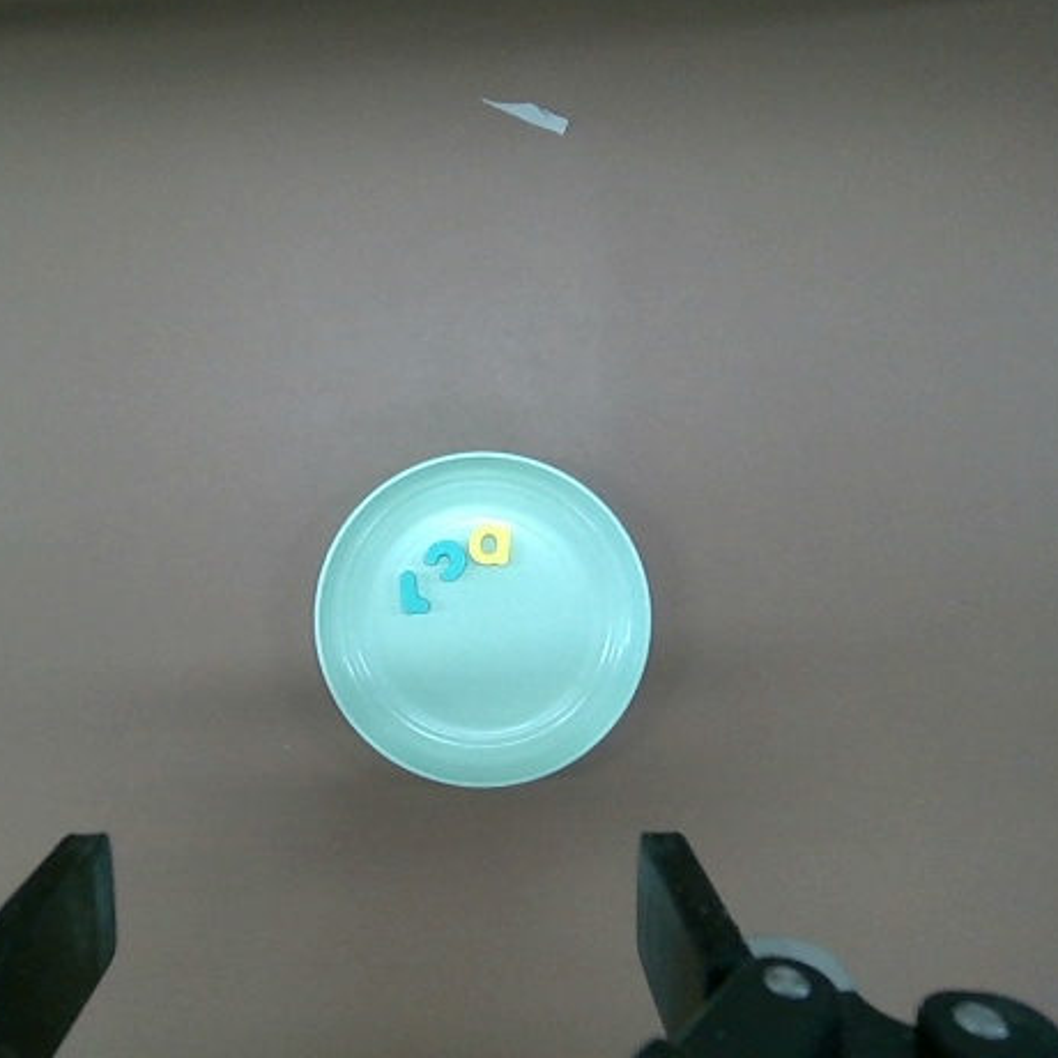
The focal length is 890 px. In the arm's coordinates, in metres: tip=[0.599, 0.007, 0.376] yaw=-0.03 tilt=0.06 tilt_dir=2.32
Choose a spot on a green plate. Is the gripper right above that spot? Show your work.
Green plate: pixel (555, 693)
Going straight down, the gripper lands at: (444, 588)
Offset right in the image ≈ 0.066 m
Offset up in the image ≈ -0.064 m
Image right, in the arm's axes = (cos(yaw), sin(yaw)) = (cos(-0.03), sin(-0.03)) = (1.000, -0.030)
Image up, in the arm's axes = (-sin(yaw), cos(yaw)) = (0.030, 1.000)
Move = offset right × image right + offset up × image up = 0.066 × (1.000, -0.030) + (-0.064) × (0.030, 1.000) = (0.064, -0.066) m
Target = tip + move = (0.599, 0.007) + (0.064, -0.066) = (0.663, -0.059) m
Length of the move = √(0.064² + (-0.066)²) = 0.092 m
Lined up (within 0.02 m)? 0.092 ≥ 0.02, so no
